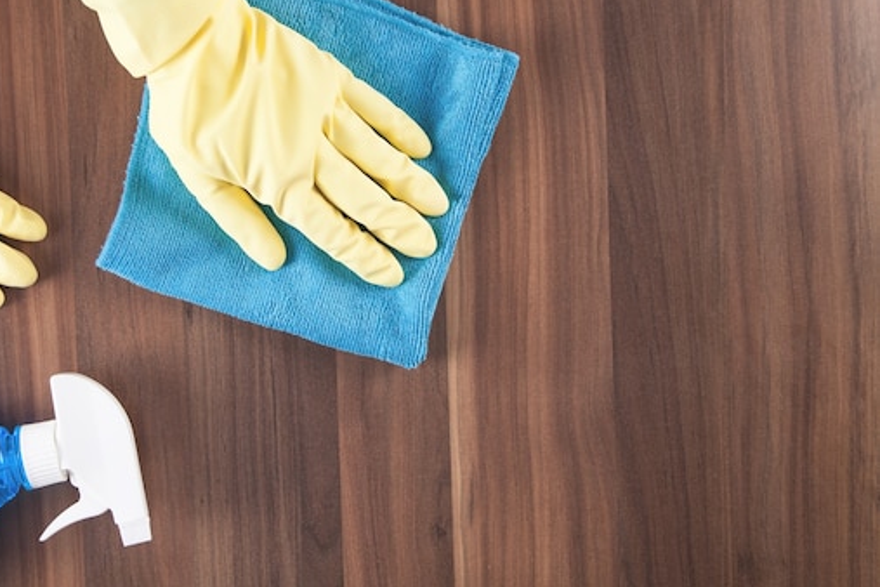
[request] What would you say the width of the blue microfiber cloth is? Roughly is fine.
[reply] ~20 centimeters
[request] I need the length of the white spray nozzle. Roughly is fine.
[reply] ~10 centimeters
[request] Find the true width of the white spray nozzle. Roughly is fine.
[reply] ~6 centimeters
